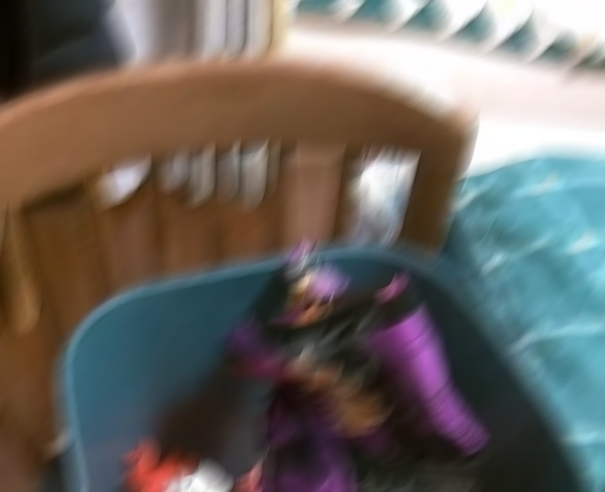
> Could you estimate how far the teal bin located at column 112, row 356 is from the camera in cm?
31
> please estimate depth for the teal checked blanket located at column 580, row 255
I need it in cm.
56
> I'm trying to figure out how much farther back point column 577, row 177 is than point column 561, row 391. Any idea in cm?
16
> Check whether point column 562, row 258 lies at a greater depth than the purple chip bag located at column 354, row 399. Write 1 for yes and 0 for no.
1
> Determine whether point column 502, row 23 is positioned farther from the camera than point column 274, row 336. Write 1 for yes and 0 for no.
1
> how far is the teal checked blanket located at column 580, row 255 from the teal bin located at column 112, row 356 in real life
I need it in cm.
45
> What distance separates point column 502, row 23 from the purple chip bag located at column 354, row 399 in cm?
143
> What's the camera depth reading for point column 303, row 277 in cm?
32
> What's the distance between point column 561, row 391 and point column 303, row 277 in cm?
30
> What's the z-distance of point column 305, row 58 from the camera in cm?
45
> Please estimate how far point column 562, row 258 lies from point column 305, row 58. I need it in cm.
30
